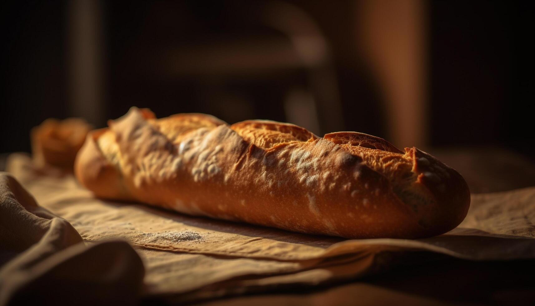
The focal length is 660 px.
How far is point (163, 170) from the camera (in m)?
0.596
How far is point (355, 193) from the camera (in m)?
0.476
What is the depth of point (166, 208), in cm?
61.4
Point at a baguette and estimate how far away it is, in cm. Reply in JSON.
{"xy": [273, 175], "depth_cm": 51.8}
